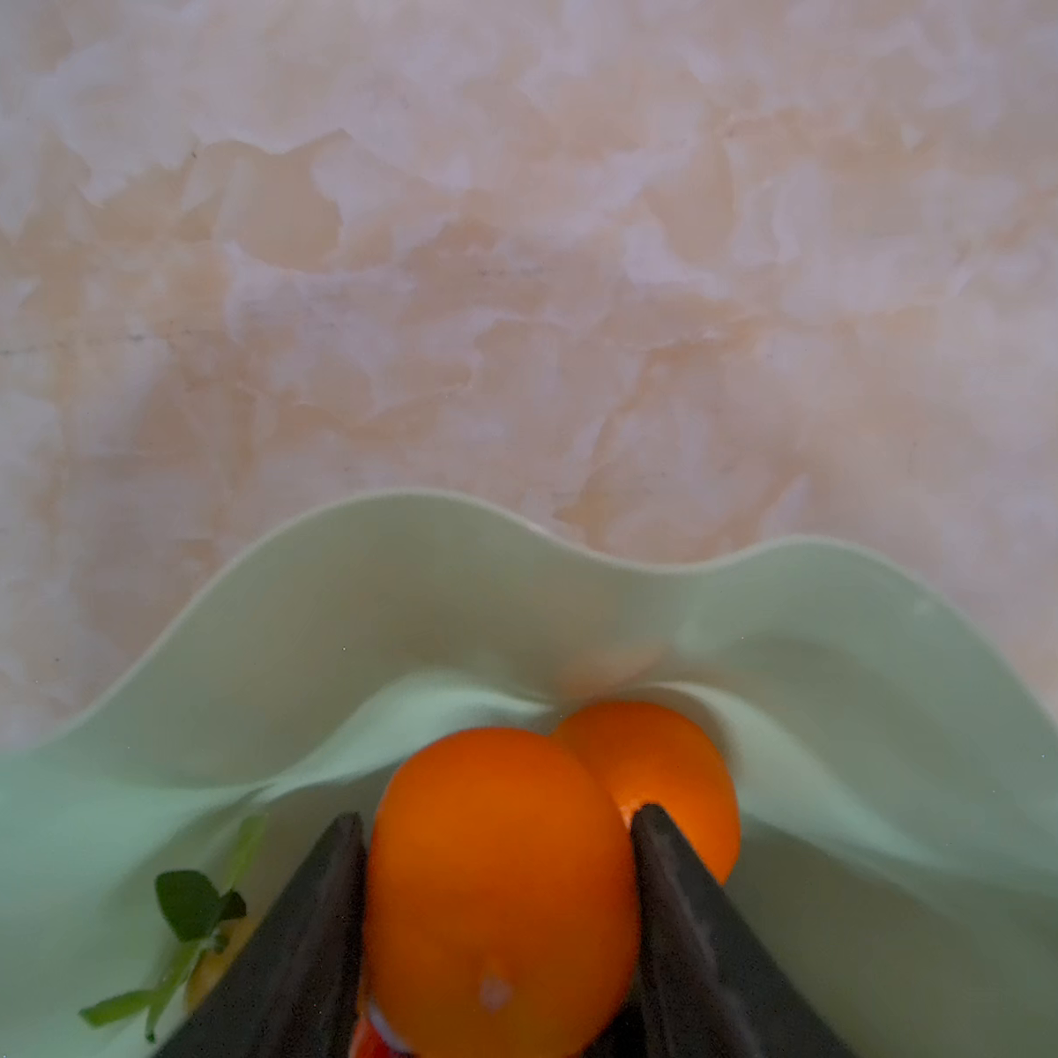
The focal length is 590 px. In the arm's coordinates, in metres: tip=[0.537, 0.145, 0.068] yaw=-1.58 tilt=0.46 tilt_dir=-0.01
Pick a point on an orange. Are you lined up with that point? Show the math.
Orange: pixel (498, 880)
Where the gripper would land: (489, 842)
Error right in the image ≈ 0.001 m
Error up in the image ≈ 0.006 m, after correcting for the viewing angle (in raw pixels, the point is below the landing spot)
Image right, in the arm's axes = (cos(yaw), sin(yaw)) = (cos(-1.58), sin(-1.58)) = (-0.009, -1.000)
Image up, in the arm's axes = (-sin(yaw), cos(yaw)) = (1.000, -0.009)
Move = error right × image right + error up × image up = 0.001 × (-0.009, -1.000) + 0.006 × (1.000, -0.009) = (0.006, -0.001) m
New position = tip + move = (0.537, 0.145) + (0.006, -0.001) = (0.543, 0.144) m
Distance to move = √(0.006² + (-0.001)²) = 0.006 m
Lined up (within 0.02 m)? 0.006 < 0.02, so yes
